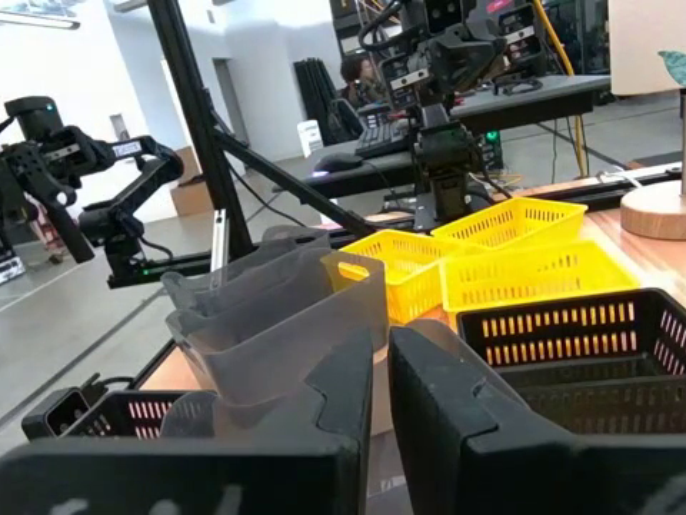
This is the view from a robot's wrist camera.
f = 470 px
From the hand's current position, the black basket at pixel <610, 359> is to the right.
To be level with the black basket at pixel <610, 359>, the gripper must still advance 8.5 in.
